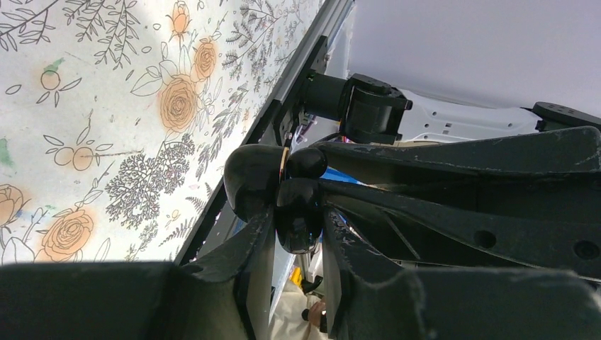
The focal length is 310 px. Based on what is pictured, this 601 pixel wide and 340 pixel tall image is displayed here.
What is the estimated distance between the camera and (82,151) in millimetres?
157

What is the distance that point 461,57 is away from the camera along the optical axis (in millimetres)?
671

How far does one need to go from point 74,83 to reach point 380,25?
0.668 meters

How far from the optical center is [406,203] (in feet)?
0.440

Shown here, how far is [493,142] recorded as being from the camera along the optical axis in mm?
141

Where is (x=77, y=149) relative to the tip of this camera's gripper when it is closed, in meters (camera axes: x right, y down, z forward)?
(-0.112, -0.031, 0.004)

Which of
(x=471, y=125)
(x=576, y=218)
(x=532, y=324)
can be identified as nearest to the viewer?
(x=532, y=324)

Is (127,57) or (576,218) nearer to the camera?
(576,218)

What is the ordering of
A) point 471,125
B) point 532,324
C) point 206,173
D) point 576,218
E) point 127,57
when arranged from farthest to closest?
point 471,125
point 206,173
point 127,57
point 576,218
point 532,324

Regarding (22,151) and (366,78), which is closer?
(22,151)

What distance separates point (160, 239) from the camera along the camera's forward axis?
0.241m

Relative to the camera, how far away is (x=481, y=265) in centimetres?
14.3

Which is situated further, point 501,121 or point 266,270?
point 501,121

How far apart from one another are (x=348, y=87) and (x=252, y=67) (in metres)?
0.168

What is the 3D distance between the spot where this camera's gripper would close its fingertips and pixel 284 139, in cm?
29.6

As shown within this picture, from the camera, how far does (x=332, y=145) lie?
5.59 inches

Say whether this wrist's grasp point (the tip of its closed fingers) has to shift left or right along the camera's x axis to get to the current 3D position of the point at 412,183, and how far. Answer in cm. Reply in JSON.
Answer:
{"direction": "right", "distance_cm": 5.9}

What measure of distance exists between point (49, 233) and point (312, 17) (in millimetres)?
407

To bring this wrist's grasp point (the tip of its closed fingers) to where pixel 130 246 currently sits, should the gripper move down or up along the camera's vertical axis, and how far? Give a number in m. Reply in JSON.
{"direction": "down", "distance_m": 0.033}

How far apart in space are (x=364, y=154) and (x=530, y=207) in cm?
8.1

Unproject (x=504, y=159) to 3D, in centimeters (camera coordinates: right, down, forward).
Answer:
(9.2, -0.6, 13.8)

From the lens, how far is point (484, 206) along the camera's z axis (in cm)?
15.1

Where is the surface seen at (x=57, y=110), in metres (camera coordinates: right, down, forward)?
(-0.113, -0.029, 0.139)

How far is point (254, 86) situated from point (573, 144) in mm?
267

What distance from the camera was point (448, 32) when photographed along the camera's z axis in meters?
0.637

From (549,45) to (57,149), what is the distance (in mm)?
786

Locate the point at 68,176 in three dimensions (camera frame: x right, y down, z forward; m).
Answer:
(-0.119, 0.001, 0.153)
